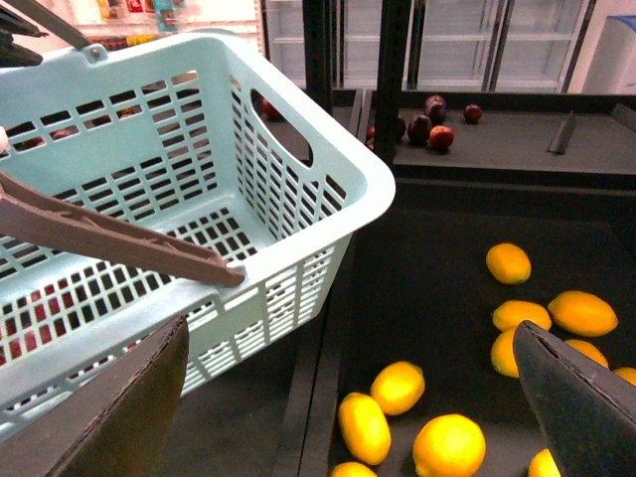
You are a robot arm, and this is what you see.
Measured from the gripper's fingertips, which is farther: the ribbed brown plastic swing handle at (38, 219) or the smooth yellow oval lemon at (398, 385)?
Answer:
the smooth yellow oval lemon
Determine whether the basket at (191, 168) lies to the left or right of the gripper fingers in image coordinates.
Answer:
left
Does sliding the ribbed brown plastic swing handle across to the basket at (191, 168) bring it closer to the camera or take it farther from the camera?
Answer:
farther
relative to the smooth yellow oval lemon, is the basket at (191, 168) down or up in the photo
Answer:
up
